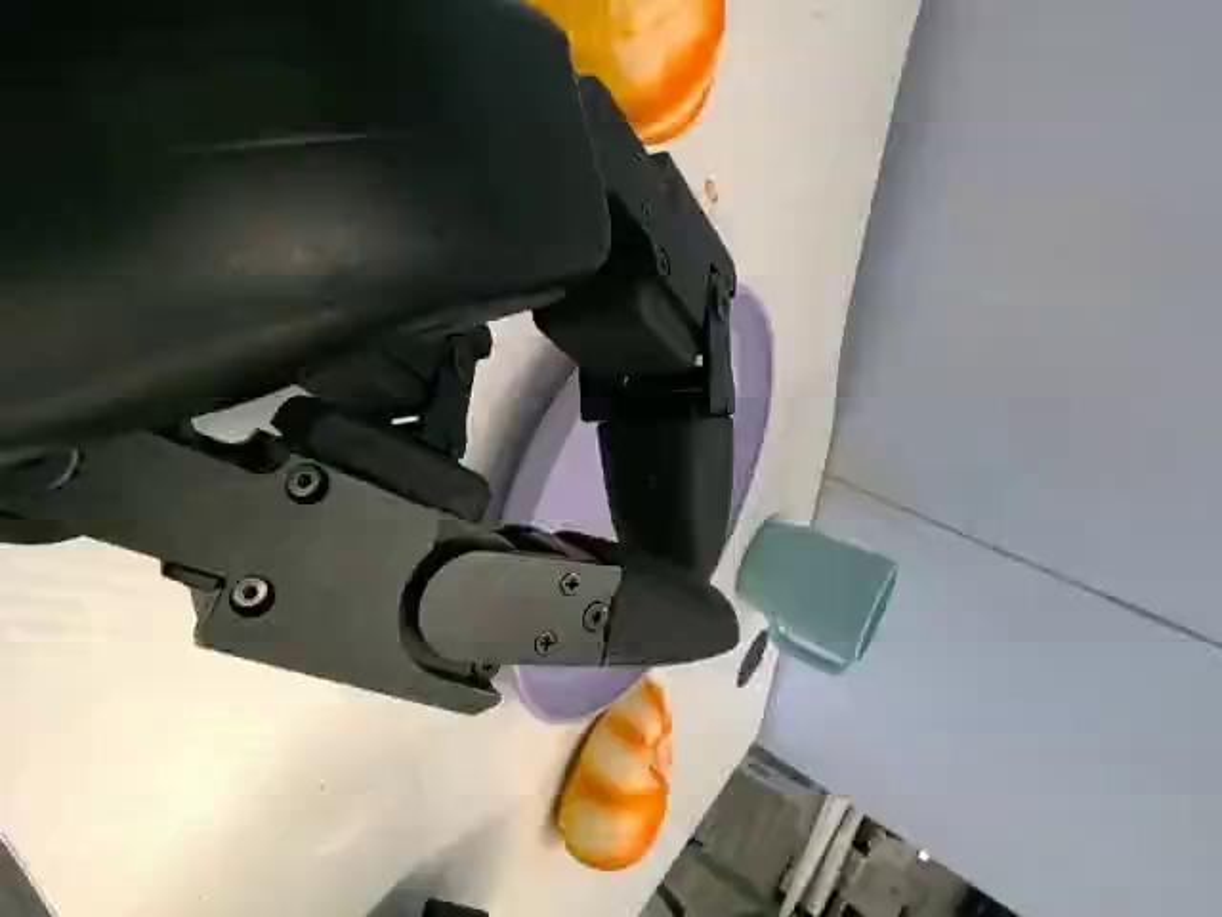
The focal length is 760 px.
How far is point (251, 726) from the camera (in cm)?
20.3
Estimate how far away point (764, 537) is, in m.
0.544
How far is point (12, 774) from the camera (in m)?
0.151
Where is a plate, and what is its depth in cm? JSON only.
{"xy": [757, 383], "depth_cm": 36.0}
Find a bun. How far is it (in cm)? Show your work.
Pixel: (615, 772)
Opposite edges: (590, 868), (653, 680)
Size in pixels = √((653 − 590)² + (868 − 680)²) = 198 px
Physical size ≈ 10.7 cm
Depth = focal length × physical size / size in pixels = 760 × 10.7 / 198 = 41.1 cm
